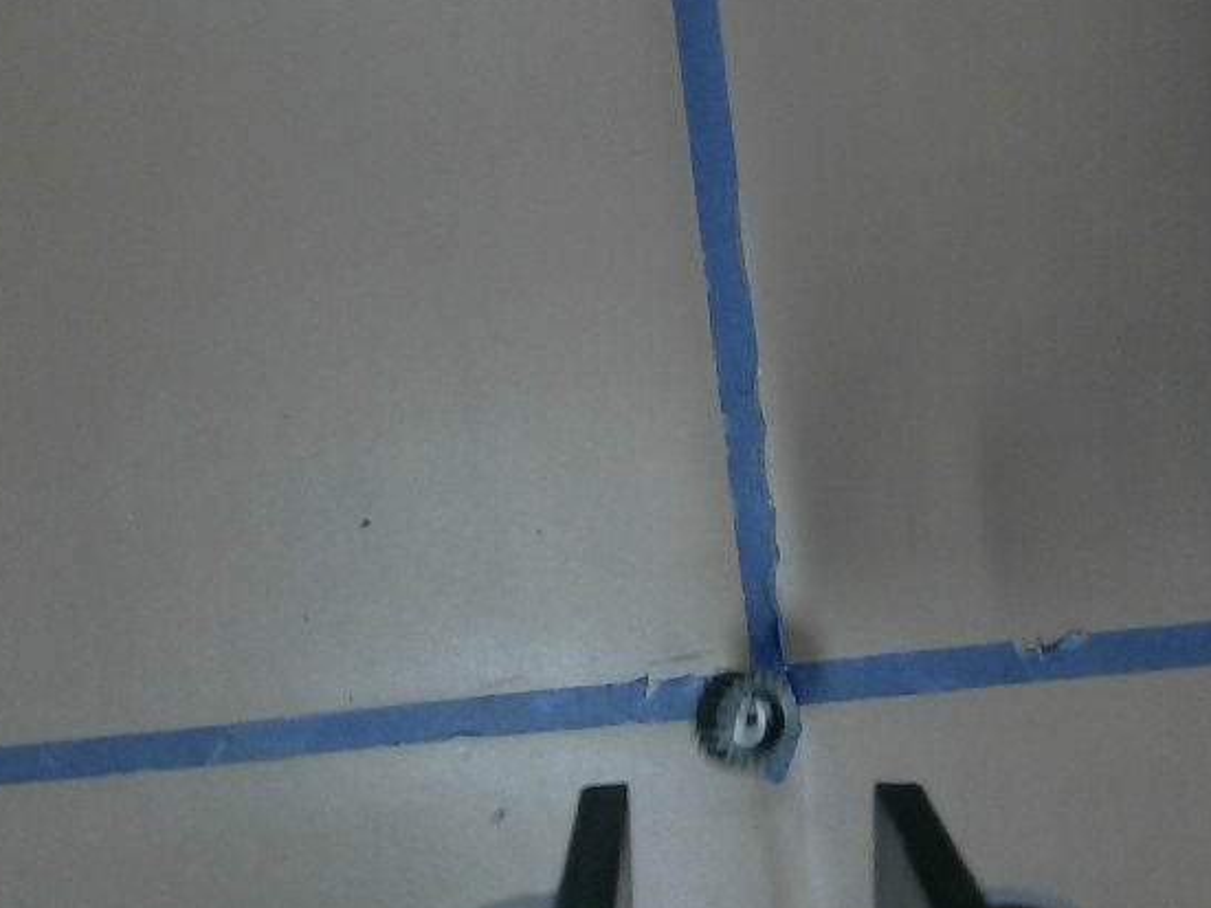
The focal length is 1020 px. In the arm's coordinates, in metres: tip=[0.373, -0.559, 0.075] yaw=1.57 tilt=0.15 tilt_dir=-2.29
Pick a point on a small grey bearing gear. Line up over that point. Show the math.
Small grey bearing gear: pixel (746, 720)
Where the gripper would land: (766, 719)
Error right in the picture ≈ -0.005 m
Error up in the picture ≈ 0.000 m
Picture right, in the arm's axes = (cos(yaw), sin(yaw)) = (cos(1.57), sin(1.57)) = (0.001, 1.000)
Picture up, in the arm's axes = (-sin(yaw), cos(yaw)) = (-1.000, 0.001)
Move = error right * picture right + error up * picture up = -0.005 * (0.001, 1.000) + 0.000 * (-1.000, 0.001) = (0.000, -0.005) m
Target = tip + move = (0.373, -0.559) + (0.000, -0.005) = (0.373, -0.564) m
Length of the move = sqrt(0.000^2 + (-0.005)^2) = 0.005 m
Lined up to begin with (within 0.02 m)? 0.005 < 0.02, so yes
